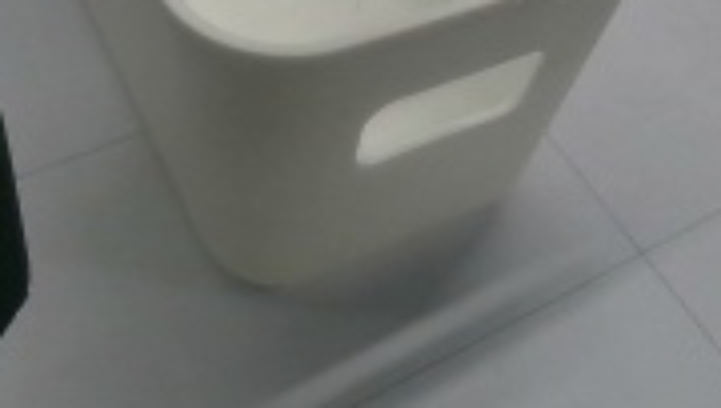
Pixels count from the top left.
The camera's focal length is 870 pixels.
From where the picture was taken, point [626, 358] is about 212 mm away.
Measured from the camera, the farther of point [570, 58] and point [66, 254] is point [66, 254].
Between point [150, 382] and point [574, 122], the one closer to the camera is point [150, 382].
